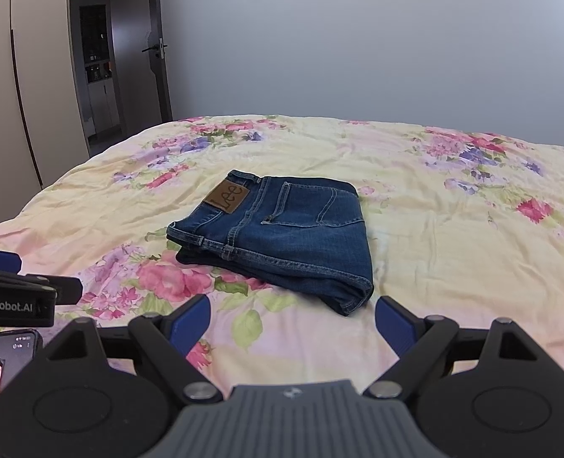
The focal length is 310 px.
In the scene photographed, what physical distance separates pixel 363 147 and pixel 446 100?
4.484 feet

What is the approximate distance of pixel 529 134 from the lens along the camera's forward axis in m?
1.54

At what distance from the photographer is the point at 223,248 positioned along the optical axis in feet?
1.29

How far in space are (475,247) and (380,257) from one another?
0.16 meters

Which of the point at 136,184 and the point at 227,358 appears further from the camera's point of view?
the point at 136,184

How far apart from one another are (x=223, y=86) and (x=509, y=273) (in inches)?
92.04

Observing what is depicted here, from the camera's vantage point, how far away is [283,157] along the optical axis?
29.33 inches

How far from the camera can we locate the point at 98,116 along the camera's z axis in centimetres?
371.2

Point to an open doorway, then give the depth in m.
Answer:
[95, 56], 3.589 m

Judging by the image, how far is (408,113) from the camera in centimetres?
183.4

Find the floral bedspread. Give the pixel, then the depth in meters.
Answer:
(465, 244), 0.421 meters

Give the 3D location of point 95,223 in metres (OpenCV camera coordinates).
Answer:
(-0.348, -0.008, 0.515)

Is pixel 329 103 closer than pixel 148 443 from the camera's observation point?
No

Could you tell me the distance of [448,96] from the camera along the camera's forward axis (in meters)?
1.67

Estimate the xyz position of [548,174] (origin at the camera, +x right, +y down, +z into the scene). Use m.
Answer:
(0.712, -0.146, 0.608)

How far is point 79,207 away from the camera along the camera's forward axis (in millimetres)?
582

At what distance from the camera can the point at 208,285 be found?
386 millimetres

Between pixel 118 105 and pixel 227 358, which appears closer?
pixel 227 358

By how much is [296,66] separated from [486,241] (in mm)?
1930
